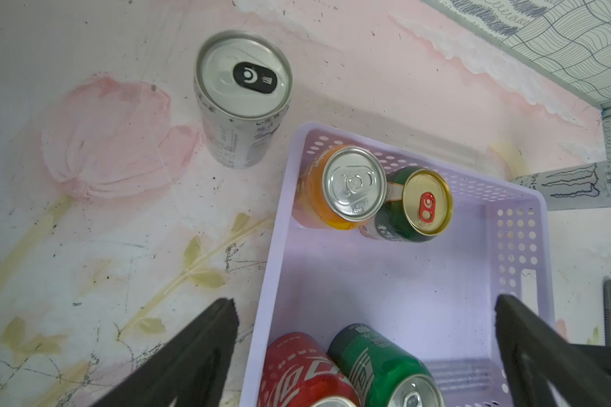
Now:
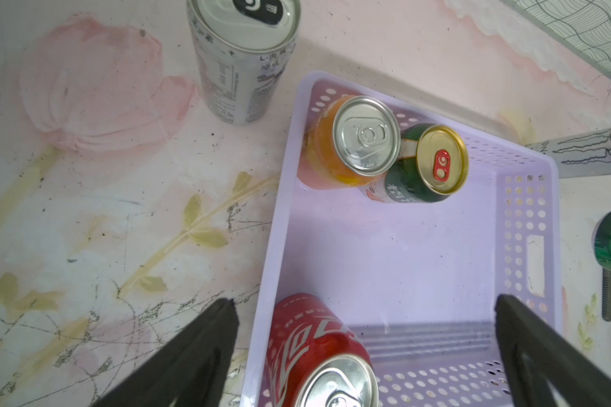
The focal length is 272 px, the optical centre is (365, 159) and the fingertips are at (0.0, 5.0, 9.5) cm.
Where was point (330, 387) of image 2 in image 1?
out of view
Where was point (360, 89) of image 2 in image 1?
[351, 136]
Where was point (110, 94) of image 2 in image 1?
[122, 144]
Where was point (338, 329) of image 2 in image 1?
[328, 371]
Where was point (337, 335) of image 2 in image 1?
[327, 377]
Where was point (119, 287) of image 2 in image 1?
[119, 329]
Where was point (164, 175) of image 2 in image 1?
[167, 218]
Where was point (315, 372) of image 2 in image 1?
out of view
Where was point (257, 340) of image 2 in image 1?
[249, 383]
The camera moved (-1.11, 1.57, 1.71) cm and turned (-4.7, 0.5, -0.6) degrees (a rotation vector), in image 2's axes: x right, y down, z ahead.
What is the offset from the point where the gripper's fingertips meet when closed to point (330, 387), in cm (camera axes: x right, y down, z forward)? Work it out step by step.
Match in image 1: out of view, so can't triangulate
Depth ≈ 16.1 cm
Right of the camera ≈ -2.1 cm
Down from the camera ≈ 12.7 cm
From the fingertips = (right, down, depth) - fingertips = (-2.1, 12.7, 16.1) - (0.0, 5.0, 9.5) = (-2.1, 7.7, 6.6) cm
Between the fingers? no
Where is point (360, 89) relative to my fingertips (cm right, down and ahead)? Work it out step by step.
Match in image 1: (351, 136)
Lens distortion: small, but non-square pixels can throw off triangulation
Depth ≈ 23.6 cm
Right of the camera ≈ -0.4 cm
Down from the camera ≈ -5.7 cm
From the fingertips = (right, down, depth) - fingertips = (-0.4, -5.7, 23.6) - (0.0, 5.0, 9.5) = (-0.4, -10.7, 14.1) cm
Between the fingers? no
